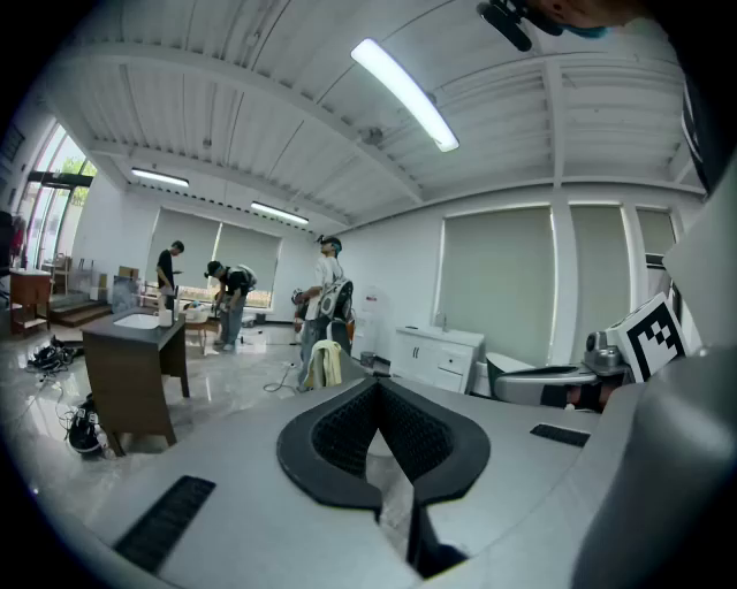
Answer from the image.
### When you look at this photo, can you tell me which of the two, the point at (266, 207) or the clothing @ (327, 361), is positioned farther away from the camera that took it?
That's the point at (266, 207).

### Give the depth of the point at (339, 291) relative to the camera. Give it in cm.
The point at (339, 291) sits about 154.3 cm away.

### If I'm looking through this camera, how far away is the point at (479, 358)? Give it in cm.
About 195.2 cm.

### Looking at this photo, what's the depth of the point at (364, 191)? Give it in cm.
That's 265.0 cm.

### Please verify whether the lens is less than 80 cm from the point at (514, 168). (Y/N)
N

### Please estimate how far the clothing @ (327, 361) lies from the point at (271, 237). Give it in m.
4.531 m or so.

